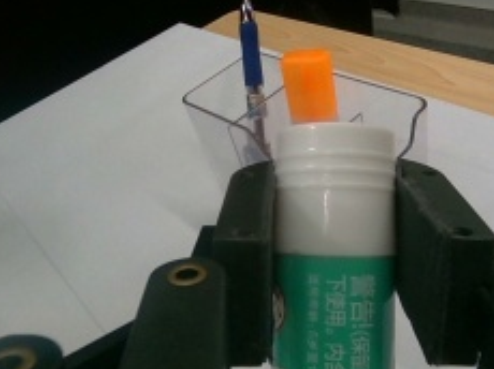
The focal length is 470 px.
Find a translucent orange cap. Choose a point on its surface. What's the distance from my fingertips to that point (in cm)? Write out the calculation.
Where the fingertips would meet: at (328, 200), depth ≈ 11.2 cm
Translucent orange cap: at (306, 63), depth ≈ 22.2 cm
Forward = object depth − fingertip depth = 22.2 − 11.2 = 11.0 cm
Right of the fingertips ≈ -0.2 cm
Down from the fingertips ≈ -5.9 cm
Distance = √(forward² + right² + down²) = √(11.0² + (-0.2)² + (-5.9)²) = 12.5 cm
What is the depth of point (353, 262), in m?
0.087
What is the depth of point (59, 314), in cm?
30.0
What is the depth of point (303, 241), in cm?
8.9
